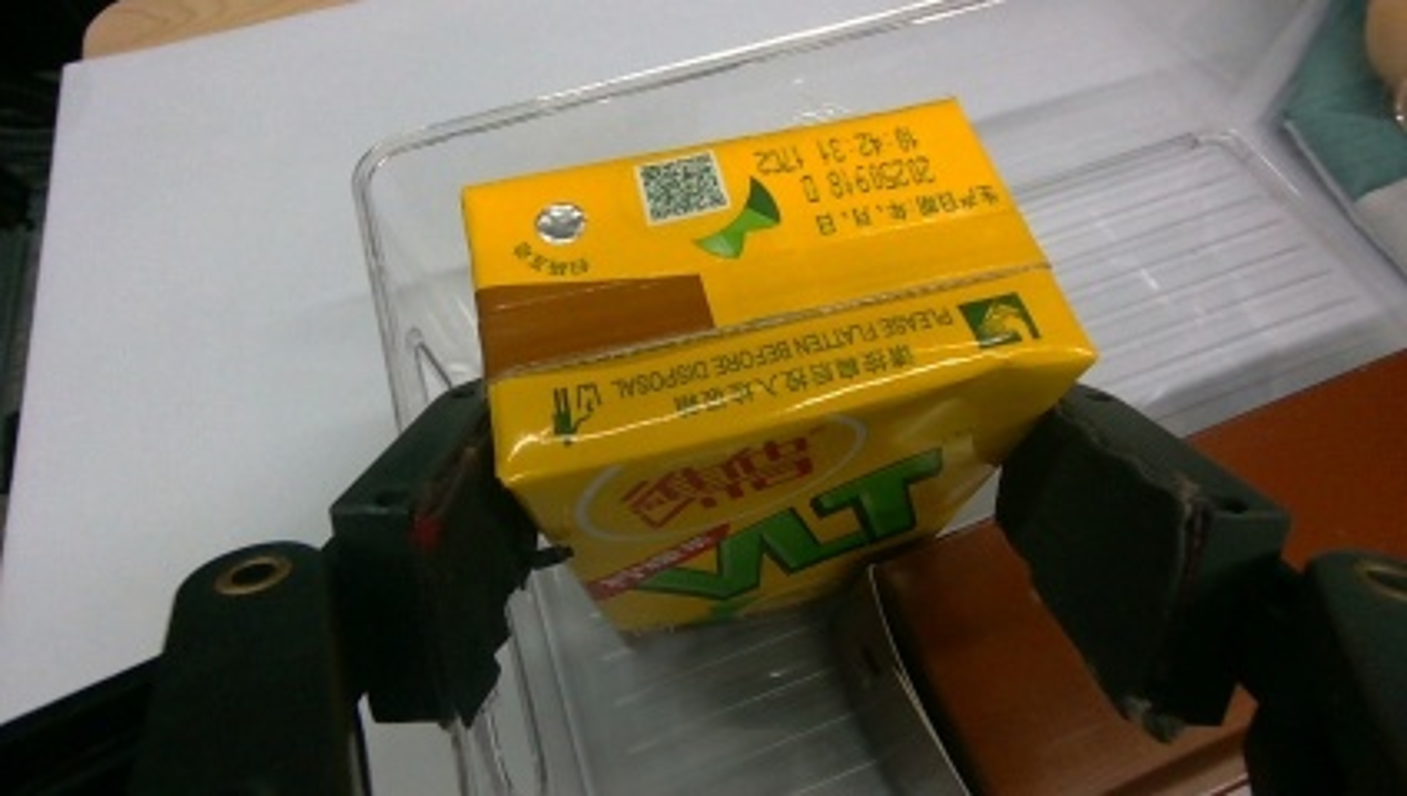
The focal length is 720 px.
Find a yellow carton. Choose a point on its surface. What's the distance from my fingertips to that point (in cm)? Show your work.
Where the fingertips would meet: at (769, 440), depth ≈ 11.2 cm
Yellow carton: at (778, 330), depth ≈ 6.8 cm
Ahead = object depth − fingertip depth = 6.8 − 11.2 = -4.4 cm
Right of the fingertips ≈ -0.3 cm
Down from the fingertips ≈ -1.3 cm
Straight-line distance = √(ahead² + right² + down²) = √((-4.4)² + (-0.3)² + (-1.3)²) = 4.6 cm
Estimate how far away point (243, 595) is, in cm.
6.1
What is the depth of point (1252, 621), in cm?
6.6
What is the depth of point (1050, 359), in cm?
6.8
